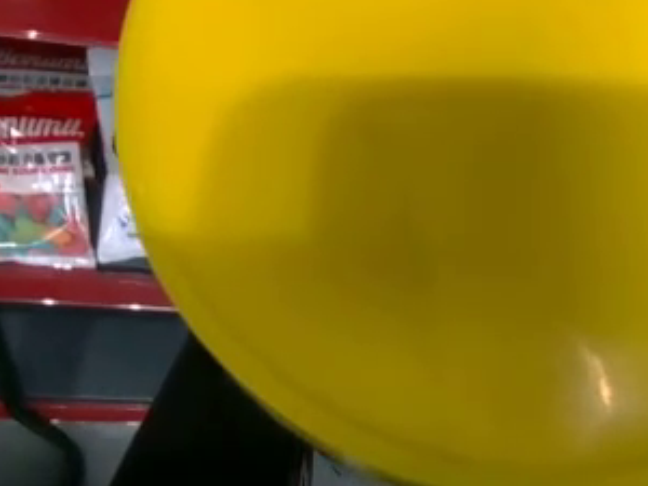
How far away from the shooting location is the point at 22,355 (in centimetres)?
105.5

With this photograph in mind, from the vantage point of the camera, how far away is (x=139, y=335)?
3.545 feet

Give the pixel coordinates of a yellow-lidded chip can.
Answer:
[506,147]

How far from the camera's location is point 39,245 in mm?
696

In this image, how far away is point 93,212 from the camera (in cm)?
71.5

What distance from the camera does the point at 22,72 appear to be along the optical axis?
2.444 feet

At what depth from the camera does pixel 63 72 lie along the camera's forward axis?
0.747m
